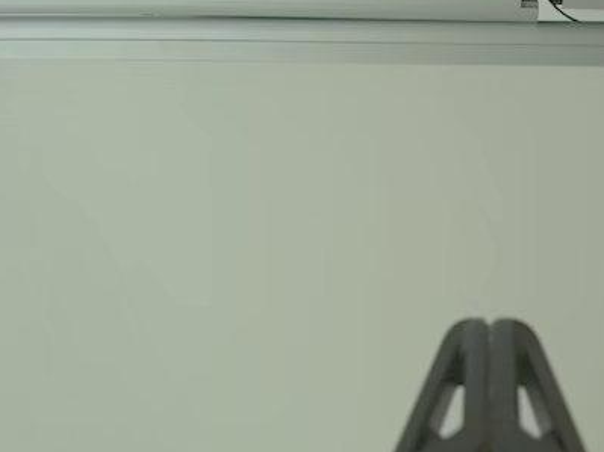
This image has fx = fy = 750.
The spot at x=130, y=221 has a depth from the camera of 84 cm.
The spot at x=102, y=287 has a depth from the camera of 90 cm.
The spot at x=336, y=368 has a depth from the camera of 89 cm.
